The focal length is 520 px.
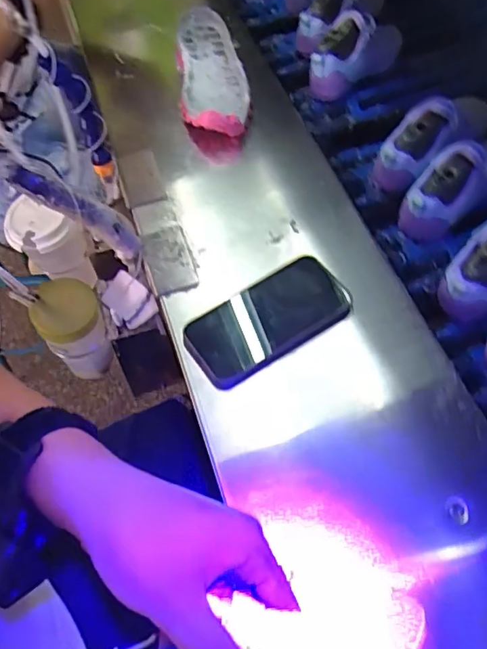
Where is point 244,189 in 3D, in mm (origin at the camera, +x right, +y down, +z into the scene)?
(1, -167, 663)

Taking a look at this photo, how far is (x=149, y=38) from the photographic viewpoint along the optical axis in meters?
0.864

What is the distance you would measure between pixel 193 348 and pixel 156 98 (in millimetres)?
444

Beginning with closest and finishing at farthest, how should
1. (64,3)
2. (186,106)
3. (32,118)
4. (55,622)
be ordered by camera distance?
(55,622) < (186,106) < (32,118) < (64,3)

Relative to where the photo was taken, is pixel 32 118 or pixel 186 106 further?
pixel 32 118

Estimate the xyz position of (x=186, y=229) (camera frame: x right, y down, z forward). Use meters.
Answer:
(-0.068, -0.112, 0.620)

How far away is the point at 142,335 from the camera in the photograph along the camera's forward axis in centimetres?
60.8

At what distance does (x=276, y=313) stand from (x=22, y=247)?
33.7 cm

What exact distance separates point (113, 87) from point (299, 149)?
0.349 m

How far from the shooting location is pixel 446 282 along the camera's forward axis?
0.568 metres

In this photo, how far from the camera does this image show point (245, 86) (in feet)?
2.352

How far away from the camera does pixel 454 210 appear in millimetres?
602

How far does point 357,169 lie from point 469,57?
0.318m

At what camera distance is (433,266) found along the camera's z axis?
0.641 meters

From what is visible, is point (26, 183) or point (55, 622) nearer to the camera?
point (55, 622)

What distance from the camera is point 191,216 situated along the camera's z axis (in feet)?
2.087

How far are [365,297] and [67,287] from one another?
0.336m

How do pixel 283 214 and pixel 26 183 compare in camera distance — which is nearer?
pixel 26 183

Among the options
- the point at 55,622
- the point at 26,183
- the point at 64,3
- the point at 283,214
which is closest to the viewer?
the point at 55,622

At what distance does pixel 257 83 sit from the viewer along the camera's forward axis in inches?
29.92

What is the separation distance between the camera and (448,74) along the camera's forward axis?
82.8 cm

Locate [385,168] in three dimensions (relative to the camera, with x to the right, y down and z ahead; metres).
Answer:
(0.170, -0.188, 0.654)

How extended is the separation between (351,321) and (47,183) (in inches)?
13.07
